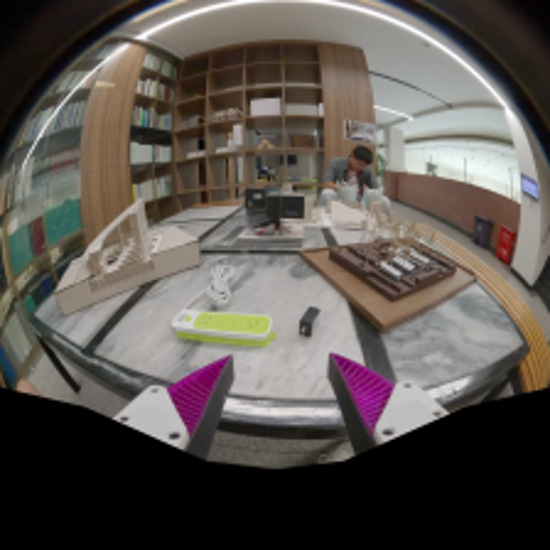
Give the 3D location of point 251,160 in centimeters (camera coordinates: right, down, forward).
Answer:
(-38.2, -182.9, 311.0)

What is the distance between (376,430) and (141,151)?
283.3cm

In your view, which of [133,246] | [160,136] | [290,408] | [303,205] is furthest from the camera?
[160,136]

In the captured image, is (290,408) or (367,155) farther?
(367,155)

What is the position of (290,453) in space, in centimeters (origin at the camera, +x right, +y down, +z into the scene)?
(5.1, 58.3, 51.1)

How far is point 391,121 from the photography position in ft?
16.312

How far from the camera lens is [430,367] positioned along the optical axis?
28.3 cm

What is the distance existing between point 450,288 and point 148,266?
94.4 cm

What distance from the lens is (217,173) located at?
3107 millimetres

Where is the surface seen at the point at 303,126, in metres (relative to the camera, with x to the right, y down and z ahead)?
(0.431, -2.294, 2.734)

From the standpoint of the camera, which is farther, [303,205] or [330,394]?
[303,205]

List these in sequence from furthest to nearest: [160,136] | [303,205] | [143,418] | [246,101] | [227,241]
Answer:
[246,101] > [160,136] > [227,241] > [303,205] > [143,418]

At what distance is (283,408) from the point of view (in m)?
0.259

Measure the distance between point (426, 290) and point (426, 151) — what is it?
754.7 centimetres

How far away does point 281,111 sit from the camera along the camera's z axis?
2.394m

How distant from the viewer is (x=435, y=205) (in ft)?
14.663

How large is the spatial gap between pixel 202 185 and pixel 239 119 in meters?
1.572

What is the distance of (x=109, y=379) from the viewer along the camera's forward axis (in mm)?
263

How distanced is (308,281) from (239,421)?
41.4 cm

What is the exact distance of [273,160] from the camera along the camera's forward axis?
6.694 metres

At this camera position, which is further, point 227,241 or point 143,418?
point 227,241

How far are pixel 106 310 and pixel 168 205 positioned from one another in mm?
2912

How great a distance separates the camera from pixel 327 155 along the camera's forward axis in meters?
2.461
